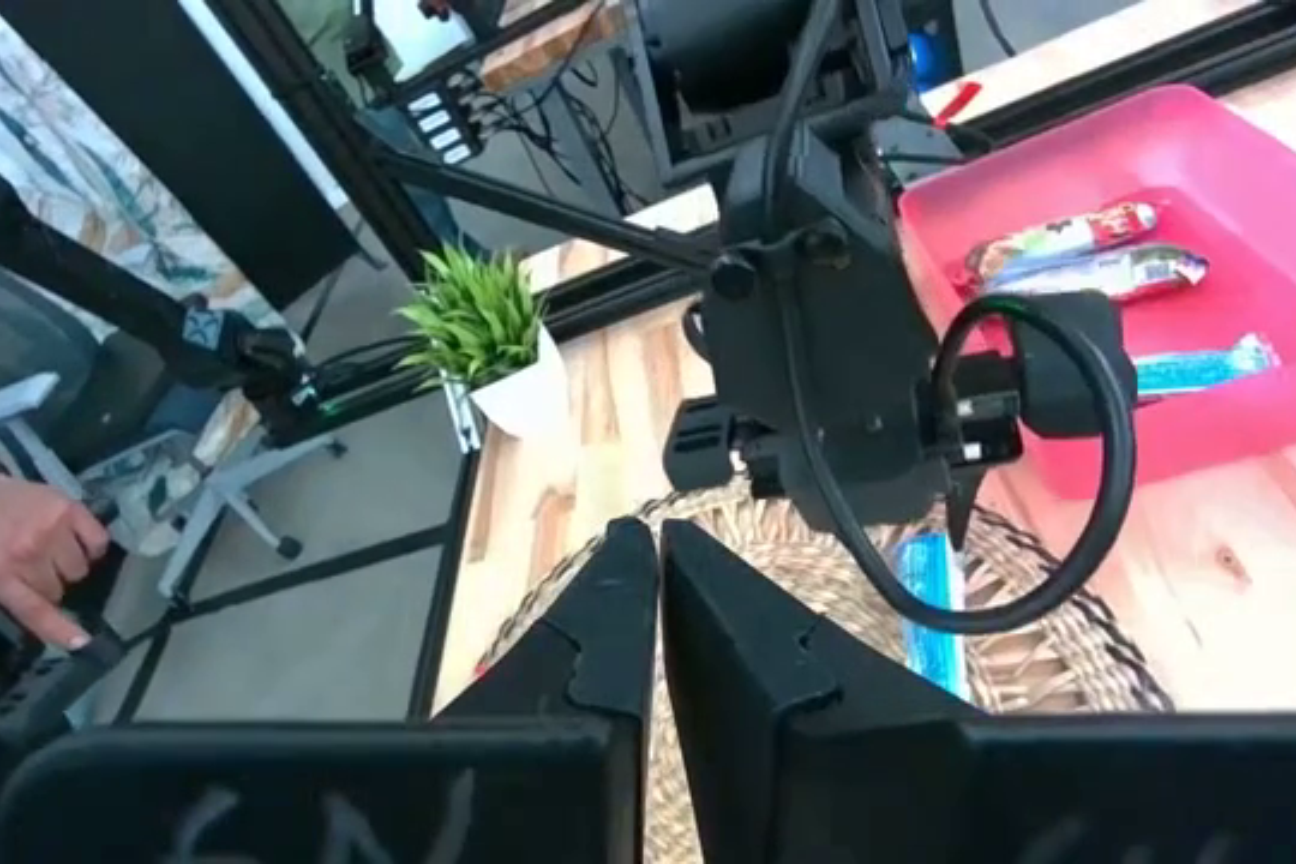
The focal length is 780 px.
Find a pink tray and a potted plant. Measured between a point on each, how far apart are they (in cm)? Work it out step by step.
Pink tray: at (1258, 212), depth ≈ 45.1 cm
Potted plant: at (474, 313), depth ≈ 58.4 cm
Offset across the image ≈ 48.0 cm
Depth offset = 58.4 - 45.1 = 13.3 cm
Straight-line distance = √(offset across the image² + depth offset²) = √(48.0² + 13.3²) = 49.8 cm
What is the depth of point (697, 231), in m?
0.74
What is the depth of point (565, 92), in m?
1.65
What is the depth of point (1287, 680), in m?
0.32
